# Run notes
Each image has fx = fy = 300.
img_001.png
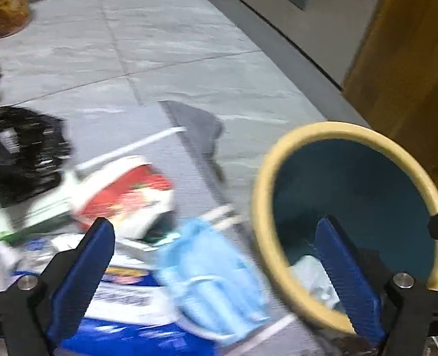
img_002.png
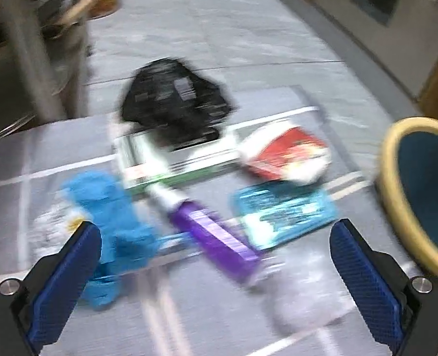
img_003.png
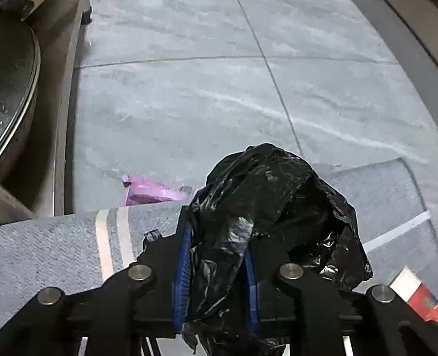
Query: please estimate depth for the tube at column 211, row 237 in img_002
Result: By my estimate, the tube at column 211, row 237 in img_002 is 25.4 cm from the camera.
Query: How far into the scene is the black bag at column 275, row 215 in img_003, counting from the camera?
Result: The image puts the black bag at column 275, row 215 in img_003 at a depth of 9.8 cm.
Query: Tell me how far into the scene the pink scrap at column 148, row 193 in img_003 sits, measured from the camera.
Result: The estimated depth of the pink scrap at column 148, row 193 in img_003 from the camera is 40.9 cm.
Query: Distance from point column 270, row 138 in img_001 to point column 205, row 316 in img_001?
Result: The segment joining point column 205, row 316 in img_001 and point column 270, row 138 in img_001 has a length of 55.5 cm.
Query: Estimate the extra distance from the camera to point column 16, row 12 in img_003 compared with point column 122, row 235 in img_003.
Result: The depth gap between point column 122, row 235 in img_003 and the farther point column 16, row 12 in img_003 is 9.0 cm.
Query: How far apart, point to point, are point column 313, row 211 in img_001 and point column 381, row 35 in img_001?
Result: Point column 381, row 35 in img_001 lies at a distance from point column 313, row 211 in img_001 of about 39.1 cm.
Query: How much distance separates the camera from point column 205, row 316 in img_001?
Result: The depth of point column 205, row 316 in img_001 is 18.7 cm.
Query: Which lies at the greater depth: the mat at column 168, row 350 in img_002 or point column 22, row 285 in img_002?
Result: Measured from the camera, the farther of the mat at column 168, row 350 in img_002 and point column 22, row 285 in img_002 is the mat at column 168, row 350 in img_002.
